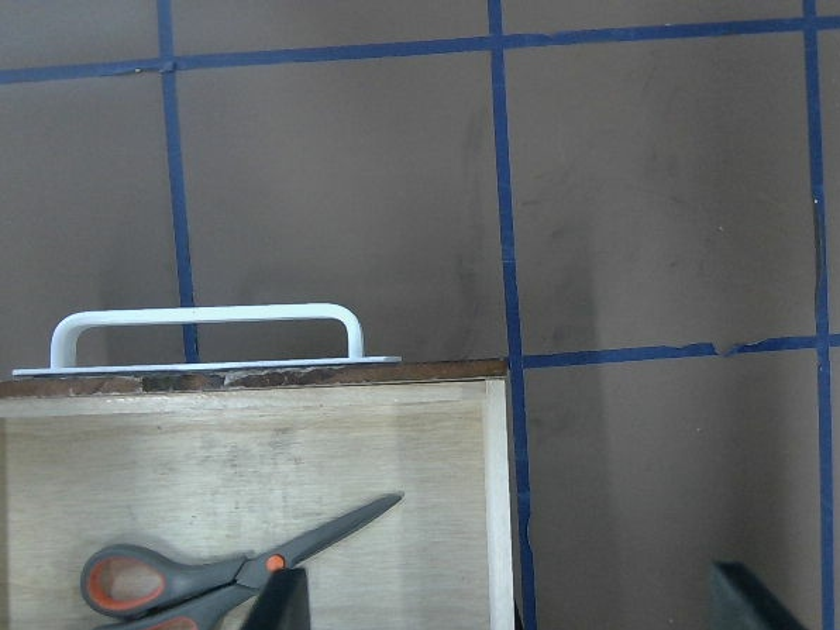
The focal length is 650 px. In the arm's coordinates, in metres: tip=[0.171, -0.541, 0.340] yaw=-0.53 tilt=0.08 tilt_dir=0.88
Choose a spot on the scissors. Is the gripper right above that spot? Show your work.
Scissors: pixel (189, 599)
Going straight down, the gripper lands at: (470, 432)
Gap right in the image ~ -0.165 m
Gap up in the image ~ -0.093 m
Image right, in the arm's axes = (cos(yaw), sin(yaw)) = (cos(-0.53), sin(-0.53)) = (0.863, -0.506)
Image up, in the arm's axes = (-sin(yaw), cos(yaw)) = (0.506, 0.863)
Move = gap right * image right + gap up * image up = -0.165 * (0.863, -0.506) + (-0.093) * (0.506, 0.863) = (-0.189, 0.003) m
New position = tip + move = (0.171, -0.541) + (-0.189, 0.003) = (-0.018, -0.538) m
Length of the move = sqrt((-0.189)**2 + 0.003**2) = 0.189 m
Lined up (within 0.02 m)? 0.189 >= 0.02, so no
